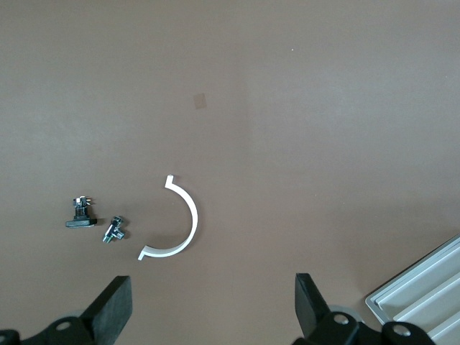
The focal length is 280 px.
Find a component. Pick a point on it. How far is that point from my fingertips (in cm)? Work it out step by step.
Where the fingertips would meet: at (214, 280), depth ≈ 16.4 cm
Component: at (82, 221), depth ≈ 59.4 cm
Forward = object depth - fingertip depth = 59.4 - 16.4 = 43.0 cm
Right of the fingertips ≈ -31.2 cm
Down from the fingertips ≈ 3.5 cm
Straight-line distance = √(forward² + right² + down²) = √(43.0² + (-31.2)² + 3.5²) = 53.2 cm
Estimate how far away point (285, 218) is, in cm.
60.5
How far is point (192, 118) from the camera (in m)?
0.585
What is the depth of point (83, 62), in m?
0.575
